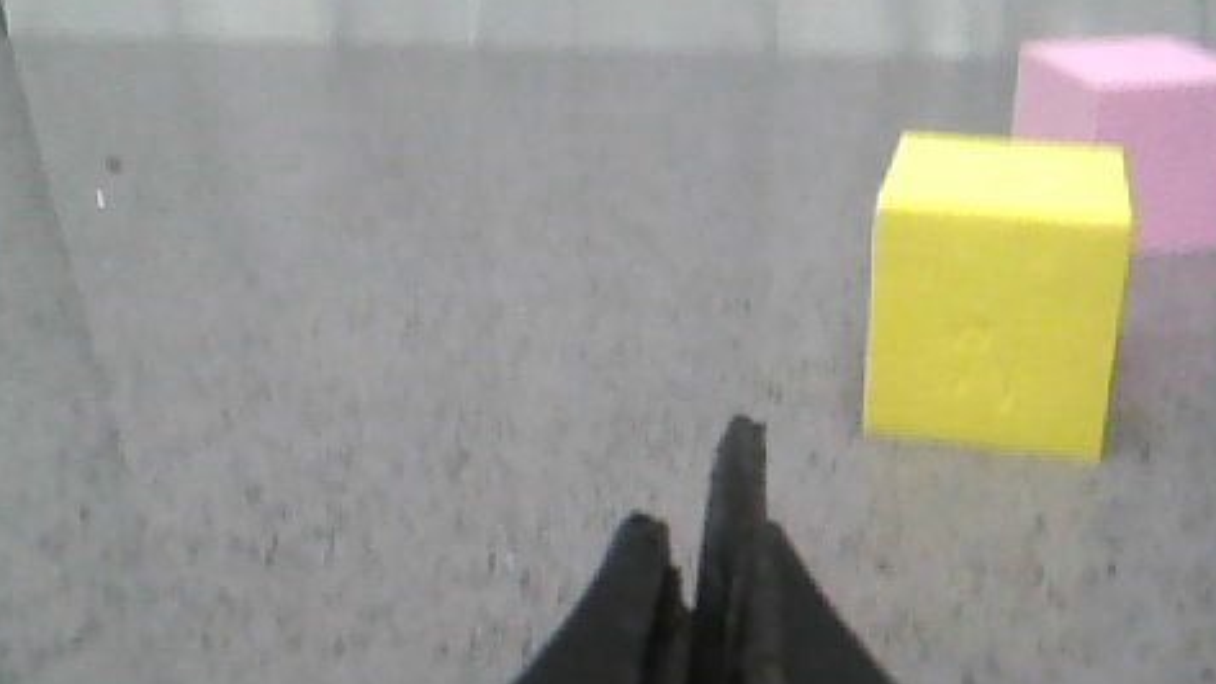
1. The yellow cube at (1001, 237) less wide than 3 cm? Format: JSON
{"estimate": false}
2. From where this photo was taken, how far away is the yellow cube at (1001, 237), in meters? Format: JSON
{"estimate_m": 0.301}
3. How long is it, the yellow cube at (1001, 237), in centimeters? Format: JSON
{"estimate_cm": 8.5}
